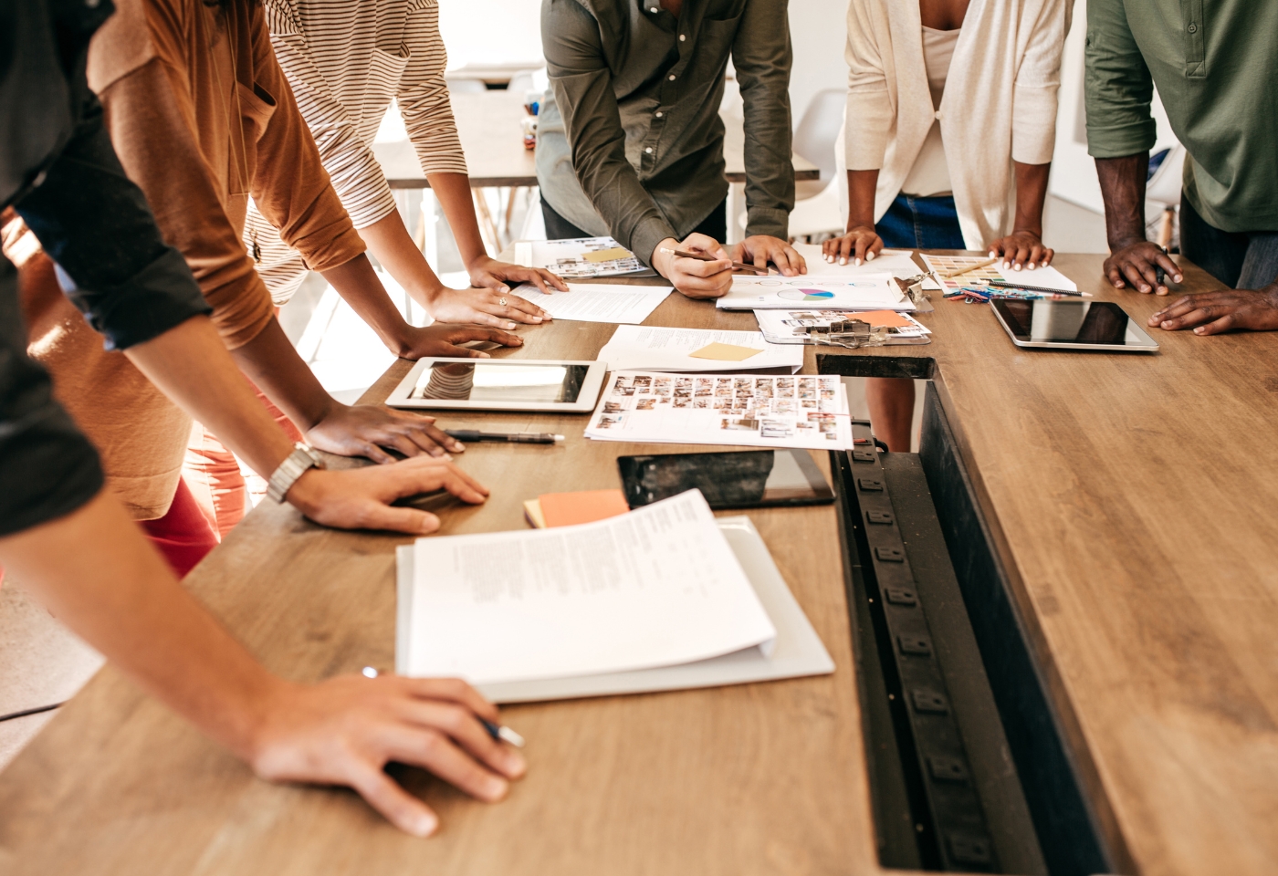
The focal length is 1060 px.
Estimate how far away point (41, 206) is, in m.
0.809
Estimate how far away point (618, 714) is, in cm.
71.1
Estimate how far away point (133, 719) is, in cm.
70.8
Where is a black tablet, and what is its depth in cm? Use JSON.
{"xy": [728, 478], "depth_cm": 96.7}
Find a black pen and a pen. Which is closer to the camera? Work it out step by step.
Black pen: pixel (504, 435), depth ≈ 106.8 cm
Pen: pixel (487, 724), depth ≈ 68.8 cm
Depths: 68.8 < 106.8
Closer to the camera: pen
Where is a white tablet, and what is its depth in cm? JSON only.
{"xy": [501, 384], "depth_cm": 118.8}
